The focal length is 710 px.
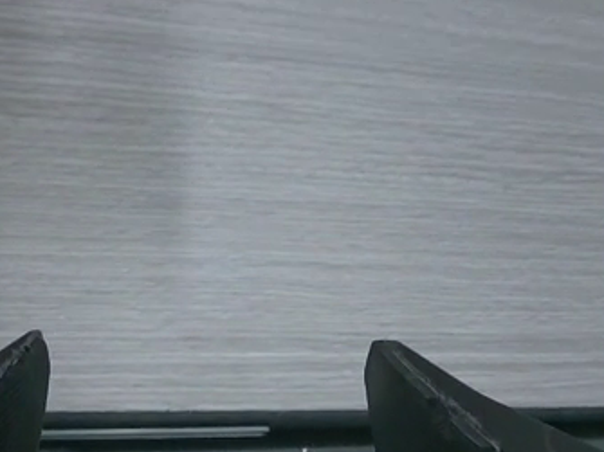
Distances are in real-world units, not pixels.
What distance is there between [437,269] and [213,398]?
12.4 centimetres

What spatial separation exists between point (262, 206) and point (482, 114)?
11.1 centimetres

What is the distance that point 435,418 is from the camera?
10.6 centimetres

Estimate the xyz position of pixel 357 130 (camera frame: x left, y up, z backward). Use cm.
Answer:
(-2.4, 4.2, -32.0)

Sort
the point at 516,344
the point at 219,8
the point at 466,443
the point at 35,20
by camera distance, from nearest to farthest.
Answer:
the point at 466,443 → the point at 35,20 → the point at 219,8 → the point at 516,344

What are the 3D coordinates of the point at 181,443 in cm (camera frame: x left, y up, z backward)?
(5.8, -10.4, -32.8)

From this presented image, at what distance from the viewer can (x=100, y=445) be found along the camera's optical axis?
0.316m

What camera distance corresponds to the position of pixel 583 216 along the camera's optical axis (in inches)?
14.52

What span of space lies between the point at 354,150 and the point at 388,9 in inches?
2.39

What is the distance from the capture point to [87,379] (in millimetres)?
306

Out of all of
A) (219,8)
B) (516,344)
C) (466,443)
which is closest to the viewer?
(466,443)

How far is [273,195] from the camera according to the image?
0.314 metres

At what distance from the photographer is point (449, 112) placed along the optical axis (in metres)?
0.332

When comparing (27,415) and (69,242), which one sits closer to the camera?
(27,415)

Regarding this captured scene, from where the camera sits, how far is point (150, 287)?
1.003 feet

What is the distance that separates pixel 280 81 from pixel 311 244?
0.074 metres

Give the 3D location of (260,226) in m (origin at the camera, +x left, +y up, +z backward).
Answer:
(0.019, 0.000, -0.316)

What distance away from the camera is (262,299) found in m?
0.324

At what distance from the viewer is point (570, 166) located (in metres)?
0.360

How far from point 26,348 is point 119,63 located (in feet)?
0.578

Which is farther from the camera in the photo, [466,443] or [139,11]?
[139,11]

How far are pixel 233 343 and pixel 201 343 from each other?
1.5 centimetres

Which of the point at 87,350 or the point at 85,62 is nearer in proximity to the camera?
the point at 85,62
